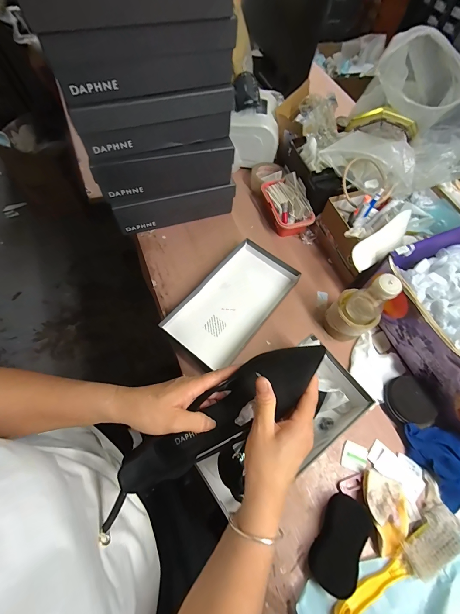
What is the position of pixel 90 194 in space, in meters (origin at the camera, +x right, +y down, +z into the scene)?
(-0.384, -0.307, 0.751)

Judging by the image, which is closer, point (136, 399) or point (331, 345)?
point (136, 399)

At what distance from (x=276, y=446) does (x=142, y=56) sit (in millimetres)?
608

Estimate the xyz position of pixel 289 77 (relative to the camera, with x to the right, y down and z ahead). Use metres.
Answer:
(0.177, -0.688, 0.821)

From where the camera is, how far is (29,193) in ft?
4.783

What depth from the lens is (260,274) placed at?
65.9 cm

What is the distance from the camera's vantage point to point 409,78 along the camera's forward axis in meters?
0.614

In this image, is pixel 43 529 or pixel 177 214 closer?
pixel 43 529

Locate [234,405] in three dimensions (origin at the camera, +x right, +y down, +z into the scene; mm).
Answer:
(5, 126, 351)

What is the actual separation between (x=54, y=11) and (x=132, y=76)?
0.122 m

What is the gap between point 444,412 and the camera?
0.512m

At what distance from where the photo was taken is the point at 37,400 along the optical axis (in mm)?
299

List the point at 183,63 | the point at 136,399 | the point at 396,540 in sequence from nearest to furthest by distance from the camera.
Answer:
1. the point at 136,399
2. the point at 396,540
3. the point at 183,63

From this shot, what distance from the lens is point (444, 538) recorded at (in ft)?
1.383

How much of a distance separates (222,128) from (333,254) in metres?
0.386

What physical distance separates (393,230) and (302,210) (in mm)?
215

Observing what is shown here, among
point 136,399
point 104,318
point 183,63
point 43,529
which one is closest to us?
point 43,529

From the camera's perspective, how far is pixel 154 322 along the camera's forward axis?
4.458 ft

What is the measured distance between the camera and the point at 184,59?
0.487 metres

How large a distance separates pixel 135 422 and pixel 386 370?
1.646 ft

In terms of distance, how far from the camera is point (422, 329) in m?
0.501

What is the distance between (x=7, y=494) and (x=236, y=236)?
0.622 m

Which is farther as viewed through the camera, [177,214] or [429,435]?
[177,214]
